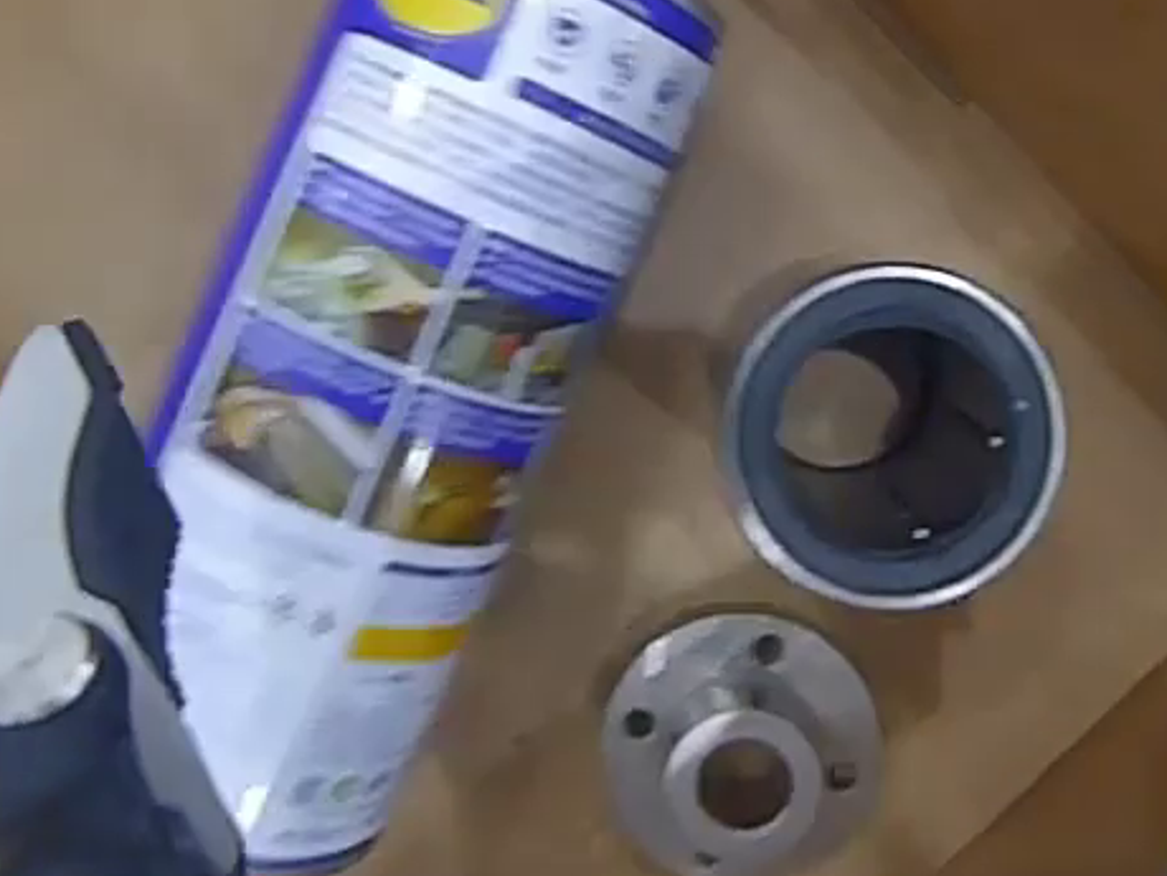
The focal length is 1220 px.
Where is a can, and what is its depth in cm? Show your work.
Pixel: (440, 234)
Endpoints: (237, 211), (585, 363)
Span in pixels = sqrt((585 - 237)^2 + (363 - 211)^2) = 380 px
Actual span: about 5.9 cm
Distance from the camera = focal length * actual span / span in pixels = 1220 * 5.9 / 380 = 18.9 cm
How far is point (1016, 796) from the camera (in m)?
0.254
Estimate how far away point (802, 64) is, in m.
0.245
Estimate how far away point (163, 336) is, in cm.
24.3
